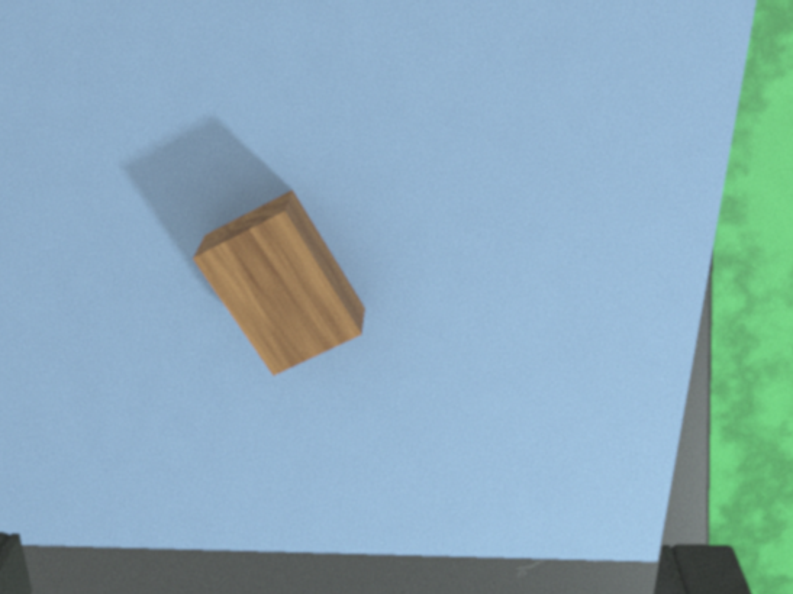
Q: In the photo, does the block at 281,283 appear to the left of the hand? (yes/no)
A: yes
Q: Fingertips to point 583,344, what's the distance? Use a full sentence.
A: Point 583,344 lies roughly 247 millimetres from the fingertips.
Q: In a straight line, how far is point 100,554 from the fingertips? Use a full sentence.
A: The separation between the fingertips and point 100,554 measures 317 millimetres.
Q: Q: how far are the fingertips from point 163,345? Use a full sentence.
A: Point 163,345 sits 253 millimetres from the gripper's fingertips.
